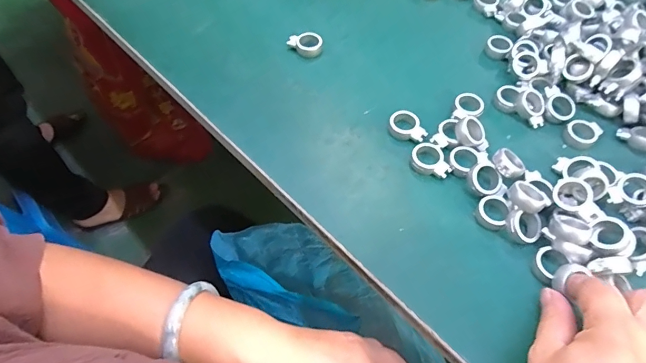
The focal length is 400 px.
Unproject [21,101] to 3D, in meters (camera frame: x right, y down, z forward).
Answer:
(-0.543, -0.144, 0.761)

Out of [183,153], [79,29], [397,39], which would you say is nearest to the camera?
[397,39]

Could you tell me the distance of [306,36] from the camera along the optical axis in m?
0.40

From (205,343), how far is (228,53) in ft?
0.90

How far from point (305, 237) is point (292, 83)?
0.17 metres

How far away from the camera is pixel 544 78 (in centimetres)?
36.8

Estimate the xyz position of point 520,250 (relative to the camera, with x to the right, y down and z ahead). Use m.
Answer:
(0.144, 0.051, 0.286)

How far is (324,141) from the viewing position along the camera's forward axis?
1.134ft

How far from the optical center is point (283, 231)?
17.40 inches

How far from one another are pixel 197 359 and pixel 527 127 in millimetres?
322

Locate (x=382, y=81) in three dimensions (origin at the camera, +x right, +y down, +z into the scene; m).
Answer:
(0.057, -0.095, 0.380)

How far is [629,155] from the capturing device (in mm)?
333

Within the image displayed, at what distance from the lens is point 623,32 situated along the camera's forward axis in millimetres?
359

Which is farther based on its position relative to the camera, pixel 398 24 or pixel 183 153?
pixel 183 153

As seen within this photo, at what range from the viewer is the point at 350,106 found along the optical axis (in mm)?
362

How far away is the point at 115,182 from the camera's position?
1179mm

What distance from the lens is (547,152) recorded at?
0.34 m

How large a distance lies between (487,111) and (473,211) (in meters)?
0.11

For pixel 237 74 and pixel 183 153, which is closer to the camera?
pixel 237 74

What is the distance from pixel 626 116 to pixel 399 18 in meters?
0.24

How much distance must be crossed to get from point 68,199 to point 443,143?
95.1 centimetres

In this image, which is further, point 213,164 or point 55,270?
point 213,164

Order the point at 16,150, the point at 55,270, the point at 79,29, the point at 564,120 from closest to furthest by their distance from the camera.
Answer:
1. the point at 55,270
2. the point at 564,120
3. the point at 79,29
4. the point at 16,150
